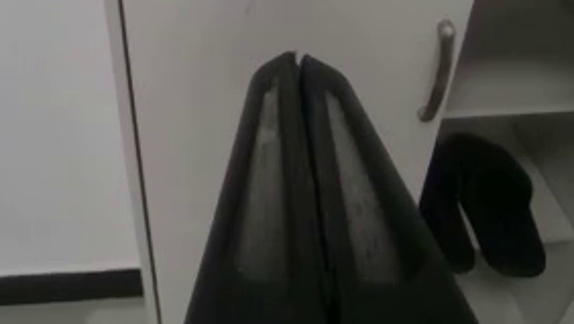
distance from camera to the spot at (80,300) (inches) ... 41.7
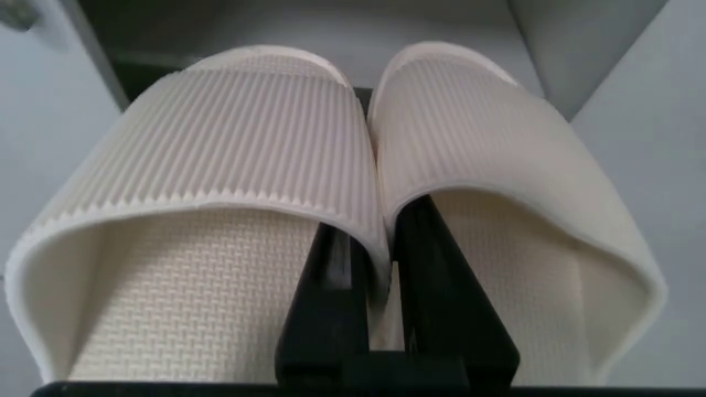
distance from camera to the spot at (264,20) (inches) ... 14.7
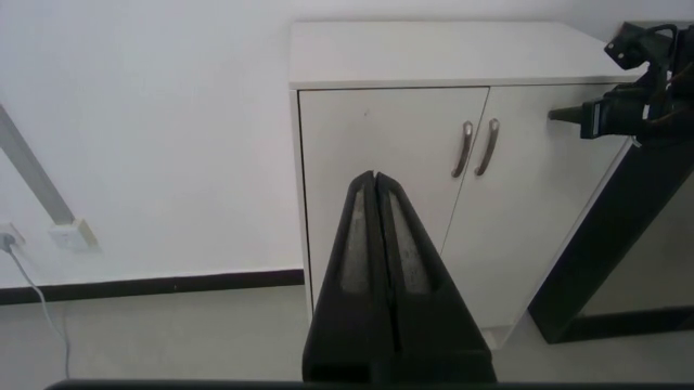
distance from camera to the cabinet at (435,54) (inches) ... 19.2
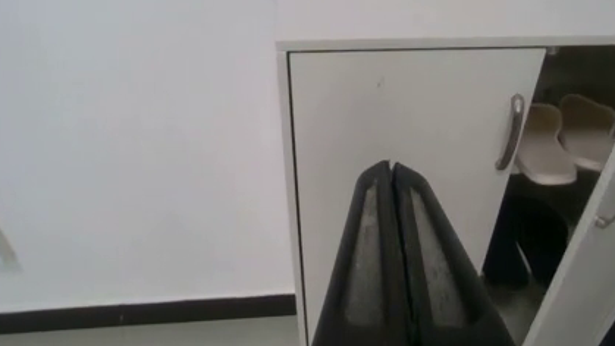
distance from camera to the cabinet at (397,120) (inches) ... 18.2
